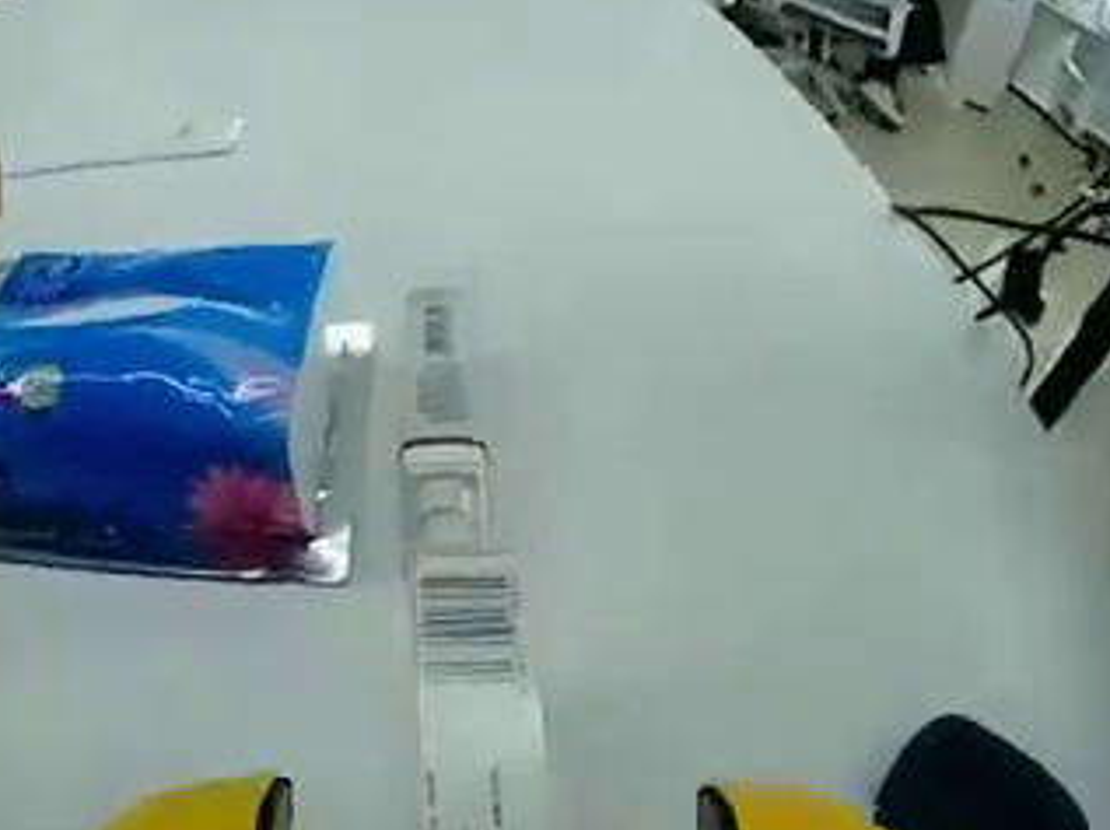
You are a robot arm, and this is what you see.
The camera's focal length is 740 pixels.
[request] A hand sweeping in sideways from the left side of the frame would come level with which one first, the blue tissue pack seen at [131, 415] or the barcode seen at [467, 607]?
1. the blue tissue pack
2. the barcode
[reply] 1.
[request] Does nudging the barcode on its left side, as the camera sees it, move it farther or closer, relative to the blue tissue pack?
1. farther
2. closer
[reply] 1.
[request] If a gradient fades the image to black at its bottom edge, which of the barcode or the blue tissue pack would be dimmed more?
1. the blue tissue pack
2. the barcode
[reply] 2.
